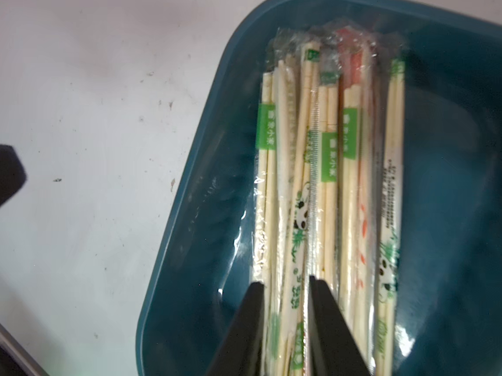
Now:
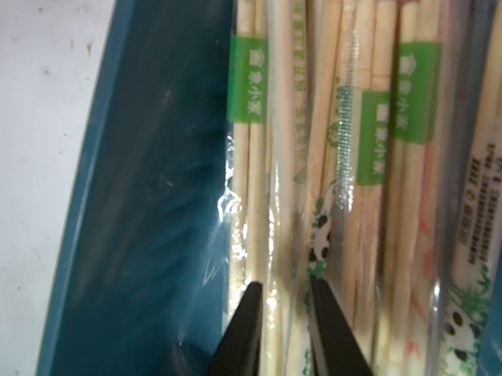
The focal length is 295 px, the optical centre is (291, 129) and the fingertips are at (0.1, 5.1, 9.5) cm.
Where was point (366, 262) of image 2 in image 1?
[328, 228]
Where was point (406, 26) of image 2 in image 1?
[345, 100]
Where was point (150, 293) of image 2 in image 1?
[201, 261]
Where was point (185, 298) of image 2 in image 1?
[222, 268]
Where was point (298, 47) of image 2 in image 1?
[291, 110]
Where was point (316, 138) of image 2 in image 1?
[299, 158]
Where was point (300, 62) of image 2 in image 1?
[292, 117]
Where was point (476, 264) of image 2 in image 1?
[389, 227]
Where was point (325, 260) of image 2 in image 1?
[304, 229]
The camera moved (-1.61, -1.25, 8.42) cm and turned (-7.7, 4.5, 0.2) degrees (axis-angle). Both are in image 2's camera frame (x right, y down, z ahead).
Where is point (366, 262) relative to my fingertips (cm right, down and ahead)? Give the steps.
Same point in image 1: (328, 228)
Lens distortion: small
Corrected for the turn = (328, 228) rotated by (7.7, -4.5, -0.2) degrees = (304, 185)
Shift in y = 185 - 262 = -77 px
Pixels from centre = 185 - 129 = 56 px
Depth = (focal length × move down - pixels from centre × move ahead) / shift = (295 × (-1.25) - 56 × 8.42) / (-77) = (-368.75 - 471.52) / (-77) = -840.27 / (-77) = 10.9 cm
Right of the camera ≈ 2.8 cm
Down from the camera ≈ 4.6 cm
From the fingertips = (right, down, depth) - fingertips = (2.8, 4.6, 10.9) - (0.1, 5.1, 9.5) = (2.7, -0.5, 1.4) cm
Would the fingertips close on that exact spot? maybe
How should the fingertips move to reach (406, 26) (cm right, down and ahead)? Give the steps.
Same point in image 1: (345, 100)
Lens distortion: small
Corrected for the turn = (345, 100) rotated by (7.7, -4.5, -0.2) degrees = (322, 60)
Shift in x = 322 - 406 = -84 px
Pixels from centre = 322 - 291 = 31 px
Depth = (focal length × move right - pixels from centre × move ahead) / shift = (295 × (-1.61) - 31 × 8.42) / (-84) = (-474.95 - 261.02) / (-84) = -735.97 / (-84) = 8.8 cm
Right of the camera ≈ 3.4 cm
Down from the camera ≈ -2.9 cm
From the fingertips = (right, down, depth) - fingertips = (3.4, -2.9, 8.8) - (0.1, 5.1, 9.5) = (3.3, -8.0, -0.7) cm
Would the fingertips close on that exact spot? no
